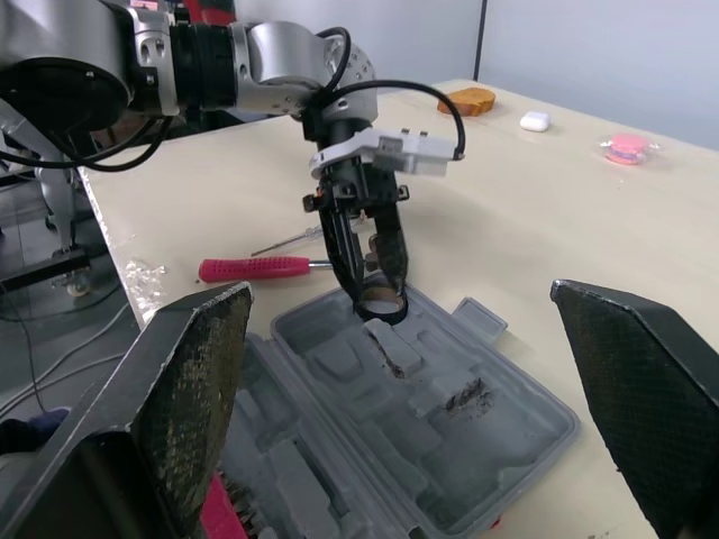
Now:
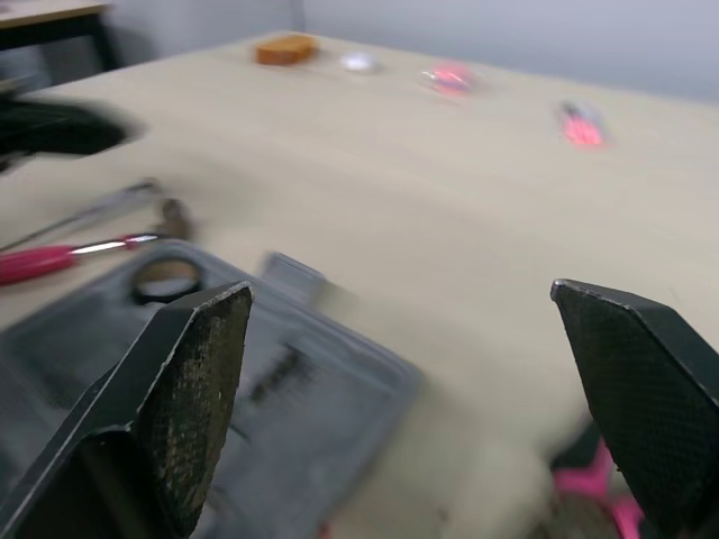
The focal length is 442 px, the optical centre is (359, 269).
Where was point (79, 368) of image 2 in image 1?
[321, 355]
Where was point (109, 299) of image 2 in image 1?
[341, 308]
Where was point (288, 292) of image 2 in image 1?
[474, 331]
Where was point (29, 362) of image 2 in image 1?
[291, 343]
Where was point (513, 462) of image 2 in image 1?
hidden
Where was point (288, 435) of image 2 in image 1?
[472, 441]
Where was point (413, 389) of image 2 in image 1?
[575, 433]
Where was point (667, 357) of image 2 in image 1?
on the gripper
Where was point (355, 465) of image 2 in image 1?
[525, 477]
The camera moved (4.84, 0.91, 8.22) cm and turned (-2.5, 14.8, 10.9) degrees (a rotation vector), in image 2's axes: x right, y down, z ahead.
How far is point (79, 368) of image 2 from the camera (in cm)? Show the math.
In image 1: (321, 355)
Lens distortion: small
Without the rotation = (321, 355) rotated by (2.5, -14.8, -10.9) degrees = (219, 356)
Disparity in x = 219 - 79 = 140 px
Pixels from centre = 219 - 359 = -140 px
Depth = (focal length * move right - pixels from centre * move ahead) / disparity = (442 * 4.84 - (-140) * 8.22) / 140 = (2139.28 - (-1150.8)) / 140 = 3290.08 / 140 = 23.5 cm
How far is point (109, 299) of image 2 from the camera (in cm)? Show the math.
In image 1: (341, 308)
Lens distortion: small
Without the rotation = (341, 308) rotated by (2.5, -14.8, -10.9) degrees = (230, 304)
Disparity in x = 230 - 109 = 121 px
Pixels from centre = 230 - 359 = -129 px
Depth = (focal length * move right - pixels from centre * move ahead) / disparity = (442 * 4.84 - (-129) * 8.22) / 121 = (2139.28 - (-1060.38)) / 121 = 3199.66 / 121 = 26.4 cm
